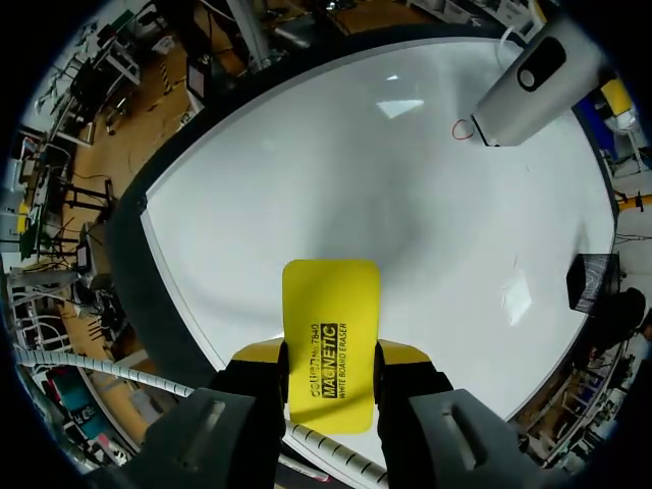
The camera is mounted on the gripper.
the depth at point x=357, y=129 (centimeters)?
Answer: 18.5
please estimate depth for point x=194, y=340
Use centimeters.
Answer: 19.1
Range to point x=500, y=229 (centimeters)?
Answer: 17.9
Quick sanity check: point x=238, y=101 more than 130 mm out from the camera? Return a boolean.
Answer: True
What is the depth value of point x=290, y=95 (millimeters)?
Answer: 188
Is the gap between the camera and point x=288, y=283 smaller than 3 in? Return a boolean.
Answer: False
